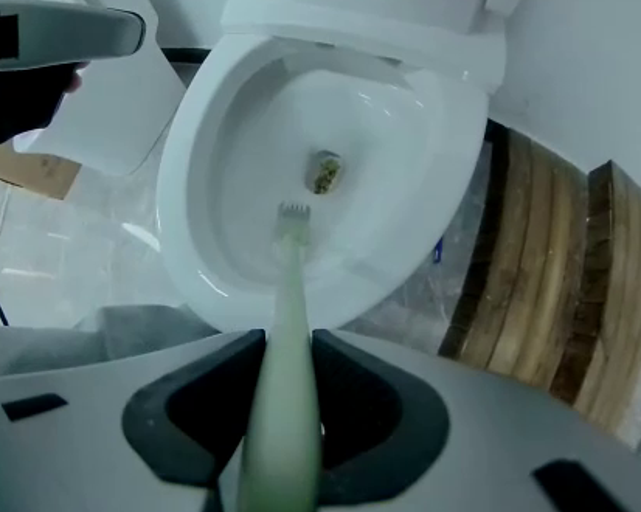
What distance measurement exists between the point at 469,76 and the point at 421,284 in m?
0.51

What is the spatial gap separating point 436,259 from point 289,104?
1.750 ft

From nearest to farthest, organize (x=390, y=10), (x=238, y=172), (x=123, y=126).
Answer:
1. (x=390, y=10)
2. (x=238, y=172)
3. (x=123, y=126)

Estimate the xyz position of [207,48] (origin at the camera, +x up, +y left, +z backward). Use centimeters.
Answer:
(80.4, 42.4, -62.7)

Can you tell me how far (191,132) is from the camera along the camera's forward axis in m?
0.24

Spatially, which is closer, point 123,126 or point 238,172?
point 238,172

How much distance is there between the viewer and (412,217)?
0.24 meters

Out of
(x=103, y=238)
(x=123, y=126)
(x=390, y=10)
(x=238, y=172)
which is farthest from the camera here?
(x=103, y=238)

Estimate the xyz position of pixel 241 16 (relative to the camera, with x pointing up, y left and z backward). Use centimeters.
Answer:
(35.6, 10.7, -22.7)

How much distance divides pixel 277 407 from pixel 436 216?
0.23m

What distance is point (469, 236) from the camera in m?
0.63

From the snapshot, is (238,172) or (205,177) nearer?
(205,177)

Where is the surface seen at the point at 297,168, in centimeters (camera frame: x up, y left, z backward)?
(18.1, 4.6, -45.8)

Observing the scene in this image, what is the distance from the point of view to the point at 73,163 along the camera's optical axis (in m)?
0.65

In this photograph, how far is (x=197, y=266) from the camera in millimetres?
235

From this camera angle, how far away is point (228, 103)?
279 mm

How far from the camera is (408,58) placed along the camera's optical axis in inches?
9.22

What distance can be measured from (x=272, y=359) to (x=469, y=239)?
0.69 meters

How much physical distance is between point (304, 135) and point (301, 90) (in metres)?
0.09

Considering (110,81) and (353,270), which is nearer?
(353,270)

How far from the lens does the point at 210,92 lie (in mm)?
248

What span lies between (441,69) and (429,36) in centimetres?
4.5

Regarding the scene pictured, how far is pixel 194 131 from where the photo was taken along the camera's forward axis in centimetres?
24.4
